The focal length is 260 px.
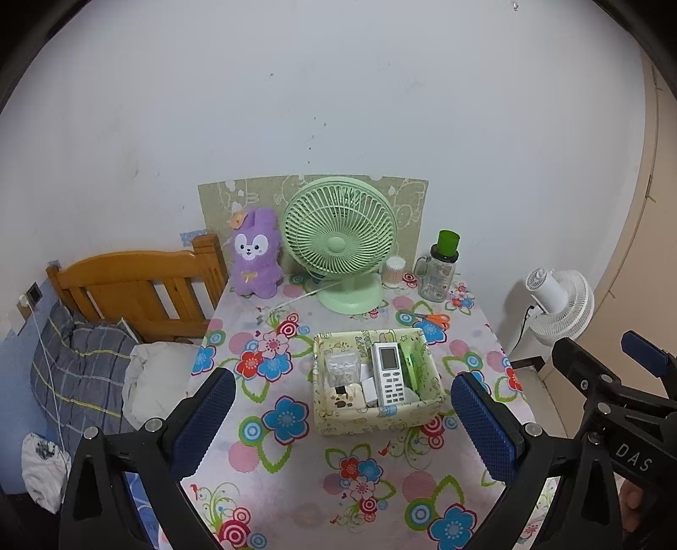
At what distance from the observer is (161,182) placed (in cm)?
53.0

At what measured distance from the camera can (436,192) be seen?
62.2 centimetres

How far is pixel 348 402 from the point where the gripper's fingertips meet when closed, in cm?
33.0

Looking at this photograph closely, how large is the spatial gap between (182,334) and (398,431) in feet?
2.68

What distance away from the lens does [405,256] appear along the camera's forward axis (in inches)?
29.30

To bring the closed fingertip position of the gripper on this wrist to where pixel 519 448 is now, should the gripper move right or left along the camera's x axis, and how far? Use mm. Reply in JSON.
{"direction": "right", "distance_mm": 56}

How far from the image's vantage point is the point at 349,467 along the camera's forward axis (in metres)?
0.35

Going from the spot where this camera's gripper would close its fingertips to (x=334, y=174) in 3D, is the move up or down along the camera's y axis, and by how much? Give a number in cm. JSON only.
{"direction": "up", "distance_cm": 32.9}

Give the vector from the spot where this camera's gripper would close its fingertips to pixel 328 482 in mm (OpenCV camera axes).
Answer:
(-20, 258, 202)

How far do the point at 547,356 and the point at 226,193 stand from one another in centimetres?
180.3

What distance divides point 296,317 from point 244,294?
168 mm

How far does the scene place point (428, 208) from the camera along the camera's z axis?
65.1 cm

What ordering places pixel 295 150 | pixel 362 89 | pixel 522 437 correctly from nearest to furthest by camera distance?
pixel 522 437 → pixel 362 89 → pixel 295 150

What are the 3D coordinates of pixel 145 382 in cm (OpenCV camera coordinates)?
(-49.4, 21.8, 49.0)

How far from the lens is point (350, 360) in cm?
41.7

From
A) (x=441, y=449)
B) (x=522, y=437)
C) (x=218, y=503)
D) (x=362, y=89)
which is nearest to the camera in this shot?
(x=522, y=437)

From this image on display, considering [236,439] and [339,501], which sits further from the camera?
[236,439]

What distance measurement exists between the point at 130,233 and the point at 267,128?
1.784ft

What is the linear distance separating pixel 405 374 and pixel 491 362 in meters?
0.24

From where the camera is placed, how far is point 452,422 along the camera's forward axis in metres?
0.41

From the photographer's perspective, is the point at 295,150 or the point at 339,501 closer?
the point at 339,501

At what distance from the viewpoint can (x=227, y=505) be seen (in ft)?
0.92

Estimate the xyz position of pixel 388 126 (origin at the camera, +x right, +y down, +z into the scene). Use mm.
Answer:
(110, -395, 507)

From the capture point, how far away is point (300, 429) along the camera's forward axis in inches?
15.94

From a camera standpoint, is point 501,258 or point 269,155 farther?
point 501,258

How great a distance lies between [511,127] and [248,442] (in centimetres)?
95.1

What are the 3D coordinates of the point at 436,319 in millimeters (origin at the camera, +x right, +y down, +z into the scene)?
(237, 59, 616)
